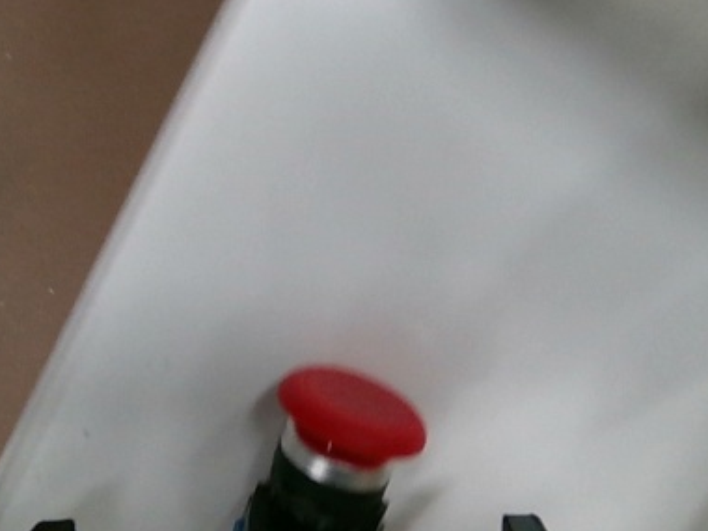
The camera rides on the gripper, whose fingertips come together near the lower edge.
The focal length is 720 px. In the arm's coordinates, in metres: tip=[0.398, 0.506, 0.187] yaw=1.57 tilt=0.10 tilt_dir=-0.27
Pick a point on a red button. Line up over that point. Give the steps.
Red button: at (349, 420)
Going straight down, the gripper lands at: (297, 478)
Offset right in the picture: about 0.013 m
Offset up in the picture: about 0.016 m
Picture right, in the arm's axes = (cos(yaw), sin(yaw)) = (cos(1.57), sin(1.57)) = (0.001, 1.000)
Picture up, in the arm's axes = (-sin(yaw), cos(yaw)) = (-1.000, 0.001)
Move = offset right * picture right + offset up * picture up = 0.013 * (0.001, 1.000) + 0.016 * (-1.000, 0.001) = (-0.016, 0.013) m
Goal = tip + move = (0.398, 0.506) + (-0.016, 0.013) = (0.382, 0.519) m
Distance to move = sqrt((-0.016)^2 + 0.013^2) = 0.021 m
Lined up before moving (within 0.02 m)? 0.021 >= 0.02, so no
